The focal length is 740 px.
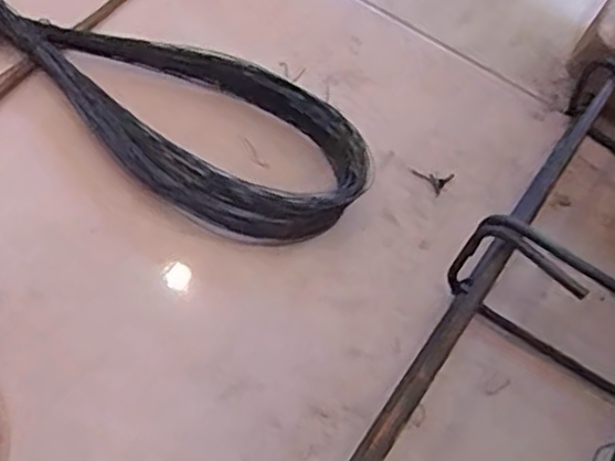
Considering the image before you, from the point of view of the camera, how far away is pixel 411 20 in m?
0.646

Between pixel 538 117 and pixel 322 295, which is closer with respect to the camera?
pixel 322 295

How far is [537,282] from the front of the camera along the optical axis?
51.3 cm

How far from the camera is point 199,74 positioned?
0.559m

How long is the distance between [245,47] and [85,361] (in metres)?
0.285

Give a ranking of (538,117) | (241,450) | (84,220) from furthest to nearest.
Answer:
(538,117) → (84,220) → (241,450)

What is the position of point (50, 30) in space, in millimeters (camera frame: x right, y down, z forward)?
(-197, -153, 553)

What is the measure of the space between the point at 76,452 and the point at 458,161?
1.119ft

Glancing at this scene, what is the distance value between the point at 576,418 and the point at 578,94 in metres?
0.258

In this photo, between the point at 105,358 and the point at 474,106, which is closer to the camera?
the point at 105,358

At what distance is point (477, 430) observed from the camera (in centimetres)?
46.1

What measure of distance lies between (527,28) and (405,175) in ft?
0.699

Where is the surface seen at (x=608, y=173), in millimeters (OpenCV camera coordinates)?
(231, -45, 577)

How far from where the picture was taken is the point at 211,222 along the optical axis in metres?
0.509

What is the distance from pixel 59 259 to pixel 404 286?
0.748 feet

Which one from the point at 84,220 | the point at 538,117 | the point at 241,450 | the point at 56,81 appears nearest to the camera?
the point at 241,450

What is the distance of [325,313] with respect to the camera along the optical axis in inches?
19.33

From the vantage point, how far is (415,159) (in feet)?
1.866

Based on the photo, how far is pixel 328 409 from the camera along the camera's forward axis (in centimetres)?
45.5

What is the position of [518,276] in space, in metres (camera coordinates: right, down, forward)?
(0.143, 0.030, 0.515)

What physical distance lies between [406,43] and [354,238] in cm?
20.8

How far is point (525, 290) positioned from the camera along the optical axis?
51.5cm

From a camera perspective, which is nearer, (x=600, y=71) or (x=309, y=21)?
(x=600, y=71)
